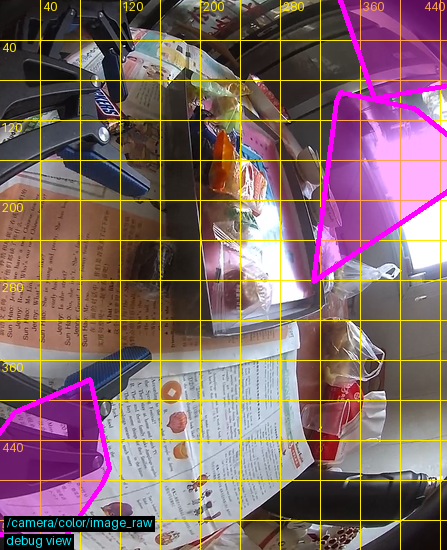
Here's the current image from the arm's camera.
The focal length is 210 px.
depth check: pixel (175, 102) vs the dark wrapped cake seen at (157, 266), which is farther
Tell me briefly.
Probably pixel (175, 102).
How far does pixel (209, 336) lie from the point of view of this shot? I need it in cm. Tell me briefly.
12 centimetres or so.
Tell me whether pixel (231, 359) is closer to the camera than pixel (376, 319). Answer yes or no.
yes
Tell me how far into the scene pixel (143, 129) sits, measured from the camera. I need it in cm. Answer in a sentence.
I'd estimate 16 centimetres.
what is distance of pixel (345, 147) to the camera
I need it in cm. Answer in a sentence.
Its depth is about 86 centimetres.
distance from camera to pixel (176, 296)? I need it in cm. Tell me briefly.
Estimated at 14 centimetres.
